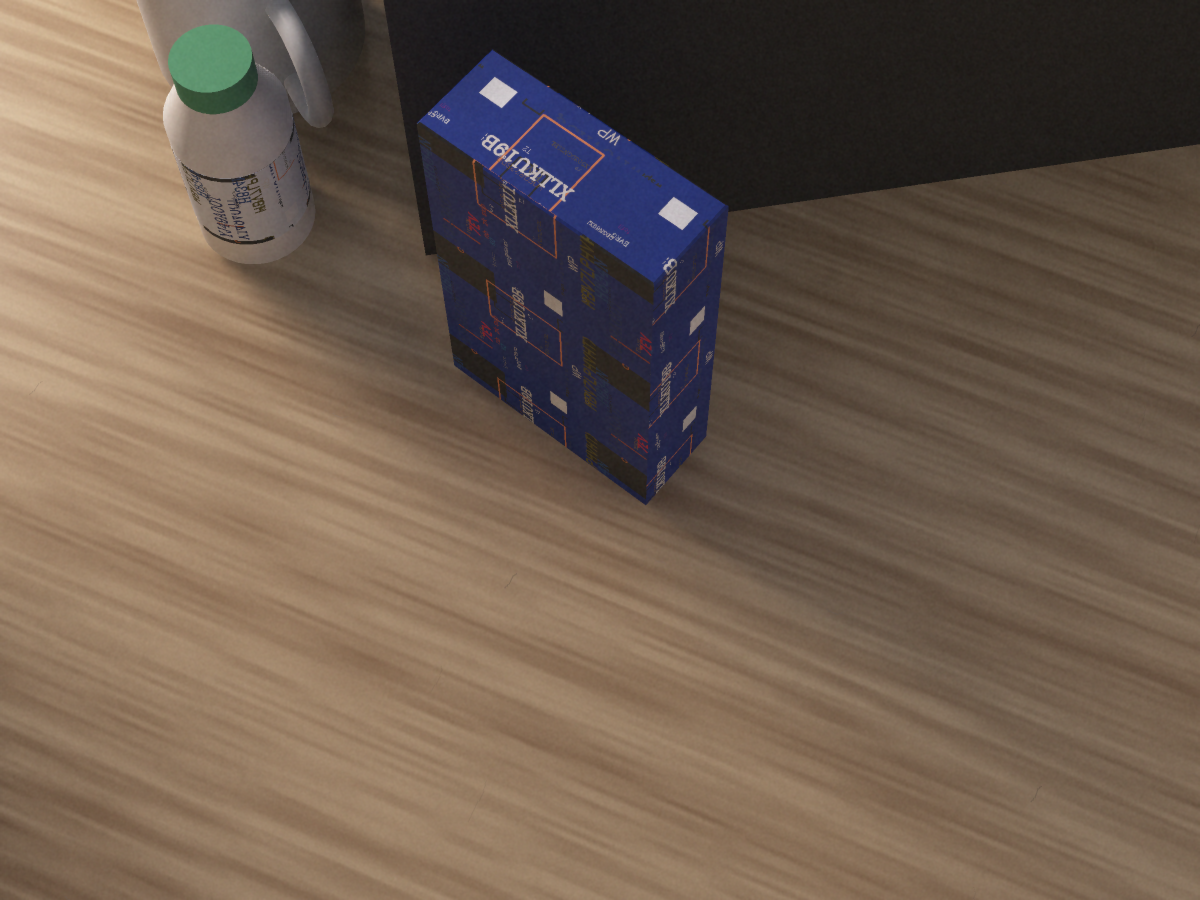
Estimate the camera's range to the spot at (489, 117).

60.9 cm

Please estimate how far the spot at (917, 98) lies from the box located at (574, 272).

19.2 cm

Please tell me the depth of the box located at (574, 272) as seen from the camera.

61.3 cm

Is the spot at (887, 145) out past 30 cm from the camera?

yes

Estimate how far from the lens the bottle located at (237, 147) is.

70.8 cm

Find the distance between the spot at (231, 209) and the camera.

73.8 cm

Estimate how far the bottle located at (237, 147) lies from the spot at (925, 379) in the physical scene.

27.5 cm

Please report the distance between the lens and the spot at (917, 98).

73.4 cm

